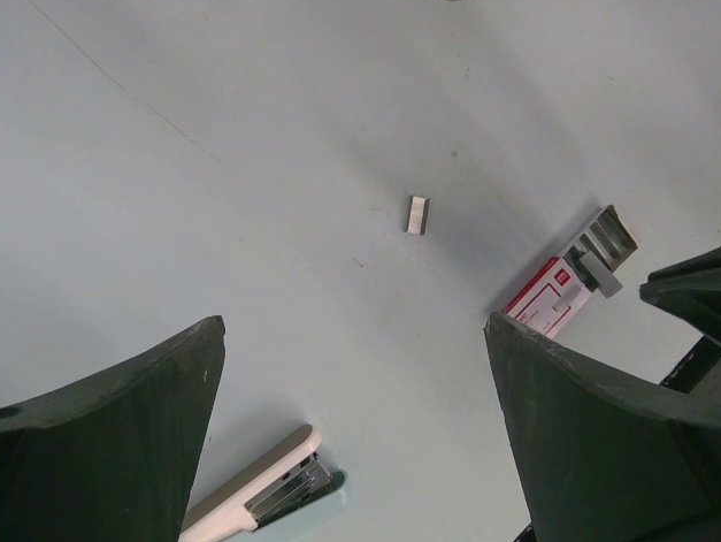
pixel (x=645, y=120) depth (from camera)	13.9in
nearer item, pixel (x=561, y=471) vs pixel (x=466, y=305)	Pixel (x=561, y=471)
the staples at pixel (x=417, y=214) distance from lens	12.6in
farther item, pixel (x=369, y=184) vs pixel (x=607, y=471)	Pixel (x=369, y=184)
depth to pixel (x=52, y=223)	11.0in
